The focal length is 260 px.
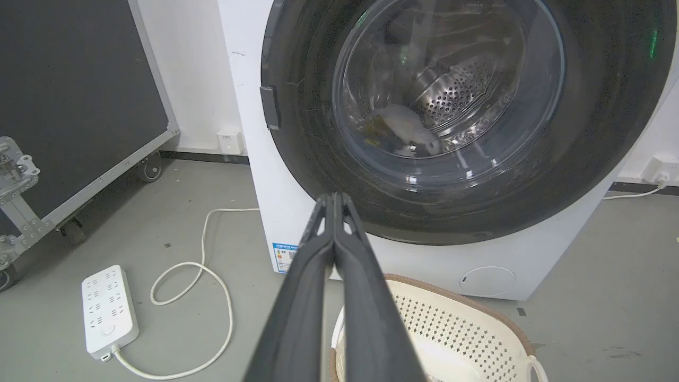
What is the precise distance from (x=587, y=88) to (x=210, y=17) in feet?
3.312

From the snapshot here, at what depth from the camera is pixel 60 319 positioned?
59.1 cm

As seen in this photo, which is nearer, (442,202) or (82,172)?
(442,202)

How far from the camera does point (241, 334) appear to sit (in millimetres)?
566

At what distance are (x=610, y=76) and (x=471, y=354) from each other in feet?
1.678

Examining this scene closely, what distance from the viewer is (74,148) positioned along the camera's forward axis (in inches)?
27.35

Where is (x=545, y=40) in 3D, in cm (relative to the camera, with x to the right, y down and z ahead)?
(25.1, -17.4, 29.8)

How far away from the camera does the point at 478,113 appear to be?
39.0cm

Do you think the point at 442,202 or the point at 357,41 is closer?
the point at 357,41

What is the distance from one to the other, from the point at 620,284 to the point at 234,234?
3.597ft

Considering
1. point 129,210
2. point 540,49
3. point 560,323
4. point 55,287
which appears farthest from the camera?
point 129,210

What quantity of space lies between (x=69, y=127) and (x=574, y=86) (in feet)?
3.580

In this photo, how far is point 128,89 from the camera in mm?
854

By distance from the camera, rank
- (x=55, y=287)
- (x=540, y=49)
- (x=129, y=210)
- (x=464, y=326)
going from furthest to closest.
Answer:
(x=129, y=210), (x=55, y=287), (x=464, y=326), (x=540, y=49)

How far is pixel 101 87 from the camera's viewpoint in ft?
2.489

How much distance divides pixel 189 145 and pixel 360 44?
3.533 ft

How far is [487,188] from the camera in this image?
1.302 ft

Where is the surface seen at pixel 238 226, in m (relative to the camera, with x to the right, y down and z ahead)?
(-0.320, 0.137, 0.846)

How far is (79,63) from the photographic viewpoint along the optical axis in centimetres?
68.1

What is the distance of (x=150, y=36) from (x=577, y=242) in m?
1.588

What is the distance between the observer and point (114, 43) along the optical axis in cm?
77.6

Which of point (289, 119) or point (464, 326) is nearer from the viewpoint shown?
point (289, 119)

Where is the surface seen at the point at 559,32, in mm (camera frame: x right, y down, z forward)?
(255, -175, 280)
